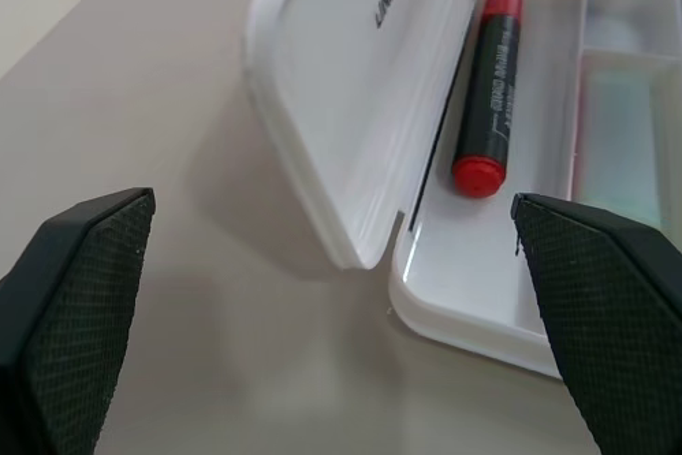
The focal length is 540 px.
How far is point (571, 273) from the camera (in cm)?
8.2
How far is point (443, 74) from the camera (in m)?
0.190
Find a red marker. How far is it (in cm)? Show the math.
Position in the image: (485, 126)
Edges: (469, 88), (513, 92)
Apparent size = sqrt((513 - 469)^2 + (92 - 88)^2) = 44 px
True size ≈ 1.5 cm
Distance from the camera = focal length * true size / apparent size = 540 * 1.5 / 44 = 18.4 cm
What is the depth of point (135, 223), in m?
0.092
